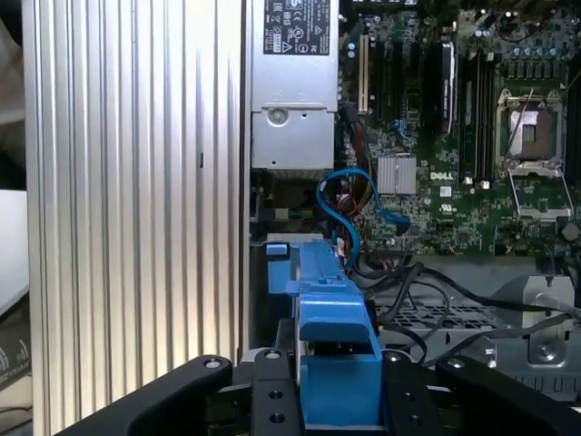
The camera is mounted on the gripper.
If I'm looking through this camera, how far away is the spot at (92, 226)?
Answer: 17.1 in.
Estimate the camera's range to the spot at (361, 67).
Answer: 15.8 in.
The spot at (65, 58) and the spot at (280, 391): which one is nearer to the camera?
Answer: The spot at (280, 391).
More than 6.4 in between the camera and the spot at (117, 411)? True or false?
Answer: False.
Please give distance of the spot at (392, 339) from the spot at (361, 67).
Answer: 11.5 in.
